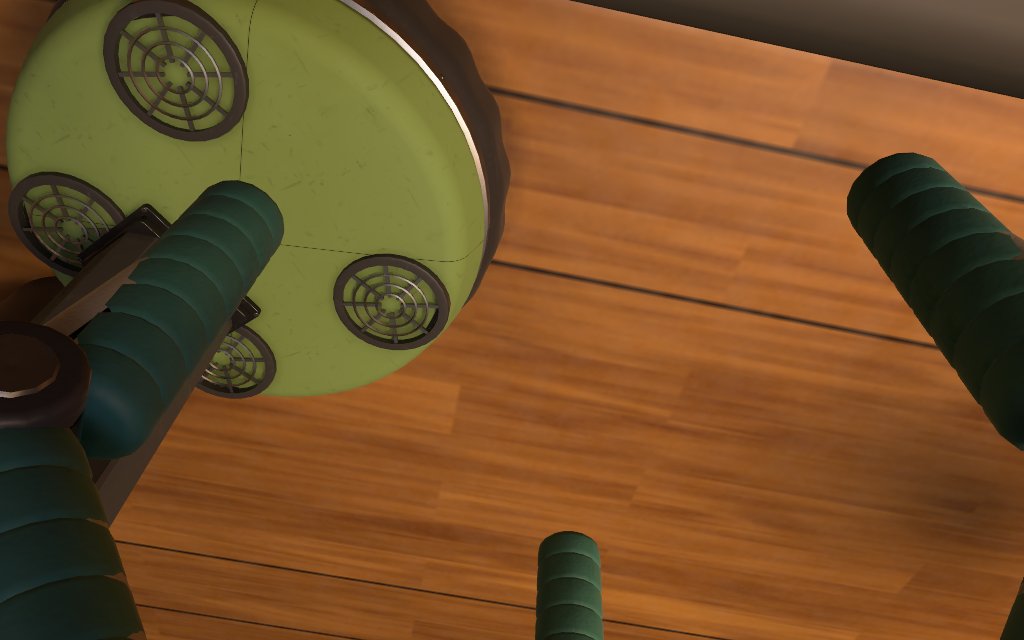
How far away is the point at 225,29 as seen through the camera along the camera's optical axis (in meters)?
0.670

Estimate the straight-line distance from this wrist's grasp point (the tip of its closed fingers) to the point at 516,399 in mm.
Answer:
1136

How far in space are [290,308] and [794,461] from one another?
94.0cm

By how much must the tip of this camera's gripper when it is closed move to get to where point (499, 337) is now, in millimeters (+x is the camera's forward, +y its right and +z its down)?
(1046, -29, 24)

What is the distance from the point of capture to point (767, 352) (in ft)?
3.807

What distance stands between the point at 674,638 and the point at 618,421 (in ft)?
2.407

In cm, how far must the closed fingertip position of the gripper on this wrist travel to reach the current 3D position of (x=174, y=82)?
70.5

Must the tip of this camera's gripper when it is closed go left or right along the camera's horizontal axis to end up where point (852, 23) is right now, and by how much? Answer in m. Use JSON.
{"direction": "right", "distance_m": 0.023}

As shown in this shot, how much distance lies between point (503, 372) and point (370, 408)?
0.261 metres

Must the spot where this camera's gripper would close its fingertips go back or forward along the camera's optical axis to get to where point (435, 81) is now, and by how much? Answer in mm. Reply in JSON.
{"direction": "forward", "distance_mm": 633}

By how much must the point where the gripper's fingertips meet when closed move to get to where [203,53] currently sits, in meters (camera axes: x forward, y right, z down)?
(0.554, -0.303, -0.258)

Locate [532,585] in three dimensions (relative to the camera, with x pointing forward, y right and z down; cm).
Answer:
(159.7, 4.6, 59.1)

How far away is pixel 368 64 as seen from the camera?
2.281ft

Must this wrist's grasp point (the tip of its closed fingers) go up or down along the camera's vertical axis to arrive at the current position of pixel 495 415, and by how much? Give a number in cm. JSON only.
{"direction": "down", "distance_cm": 16.6}

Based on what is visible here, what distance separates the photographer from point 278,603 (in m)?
1.706

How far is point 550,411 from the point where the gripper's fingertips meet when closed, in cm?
115.3

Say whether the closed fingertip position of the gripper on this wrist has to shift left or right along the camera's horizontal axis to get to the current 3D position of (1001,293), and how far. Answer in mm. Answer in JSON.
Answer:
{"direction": "right", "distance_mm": 43}

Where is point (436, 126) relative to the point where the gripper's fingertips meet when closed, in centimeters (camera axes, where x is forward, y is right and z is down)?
(61.3, -8.7, -20.5)

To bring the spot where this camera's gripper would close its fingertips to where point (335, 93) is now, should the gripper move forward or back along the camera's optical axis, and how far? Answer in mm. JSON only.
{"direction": "forward", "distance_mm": 570}

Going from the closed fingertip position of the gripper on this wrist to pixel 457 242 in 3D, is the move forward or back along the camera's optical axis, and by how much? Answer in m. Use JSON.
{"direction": "forward", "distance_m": 0.671}
